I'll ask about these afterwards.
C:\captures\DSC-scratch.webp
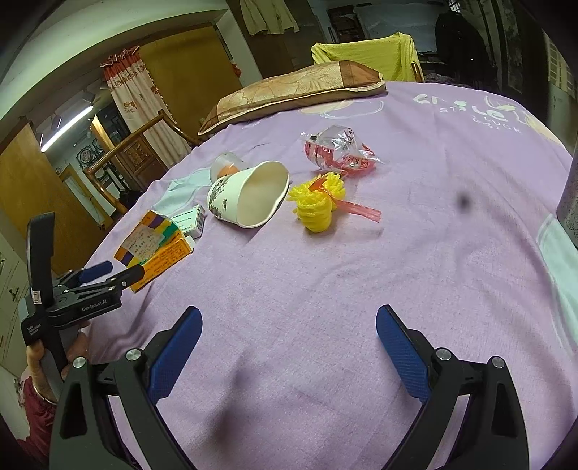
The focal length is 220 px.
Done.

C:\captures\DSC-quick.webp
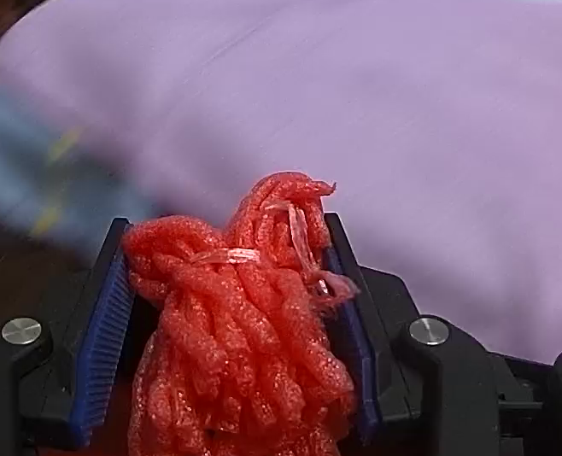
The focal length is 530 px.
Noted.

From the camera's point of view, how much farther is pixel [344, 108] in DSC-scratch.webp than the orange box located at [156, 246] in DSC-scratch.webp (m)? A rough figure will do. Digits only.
0.20
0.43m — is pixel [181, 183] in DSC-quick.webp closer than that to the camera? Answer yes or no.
yes
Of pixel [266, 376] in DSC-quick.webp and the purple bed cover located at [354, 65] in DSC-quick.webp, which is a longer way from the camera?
purple bed cover located at [354, 65] in DSC-quick.webp
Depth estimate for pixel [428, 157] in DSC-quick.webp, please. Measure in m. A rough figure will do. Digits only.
0.20
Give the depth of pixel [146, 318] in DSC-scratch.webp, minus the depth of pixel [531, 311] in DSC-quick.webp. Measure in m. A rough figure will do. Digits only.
0.03
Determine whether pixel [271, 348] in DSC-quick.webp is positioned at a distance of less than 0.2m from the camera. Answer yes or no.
yes
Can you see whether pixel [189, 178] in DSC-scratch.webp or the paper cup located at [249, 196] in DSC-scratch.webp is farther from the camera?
pixel [189, 178] in DSC-scratch.webp
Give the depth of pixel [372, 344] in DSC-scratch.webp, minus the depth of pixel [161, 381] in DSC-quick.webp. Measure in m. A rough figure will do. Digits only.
0.03
